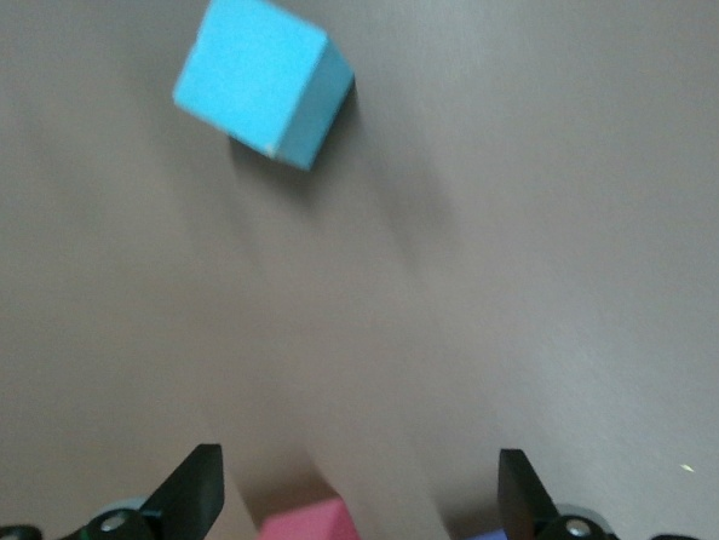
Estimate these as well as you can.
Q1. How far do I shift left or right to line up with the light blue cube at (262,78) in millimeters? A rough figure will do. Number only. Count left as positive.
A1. +51

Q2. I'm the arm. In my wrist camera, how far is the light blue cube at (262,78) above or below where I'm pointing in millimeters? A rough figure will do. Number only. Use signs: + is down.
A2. -160

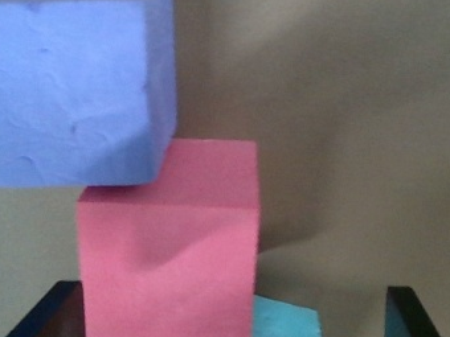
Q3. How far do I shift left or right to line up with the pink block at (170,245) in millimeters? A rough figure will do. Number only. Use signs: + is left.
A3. +22

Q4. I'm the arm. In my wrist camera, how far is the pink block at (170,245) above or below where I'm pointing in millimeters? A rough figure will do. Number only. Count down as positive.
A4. -20

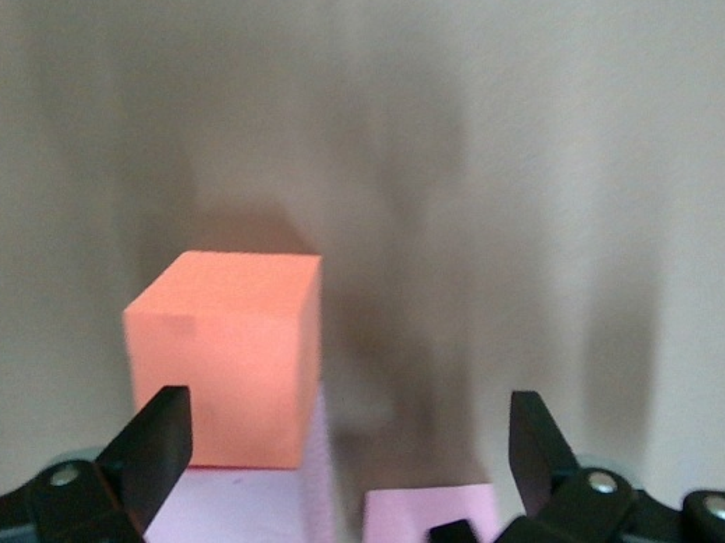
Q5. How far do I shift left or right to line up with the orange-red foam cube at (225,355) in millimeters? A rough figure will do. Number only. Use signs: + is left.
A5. +44

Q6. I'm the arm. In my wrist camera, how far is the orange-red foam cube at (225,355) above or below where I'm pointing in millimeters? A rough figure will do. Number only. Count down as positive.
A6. -13

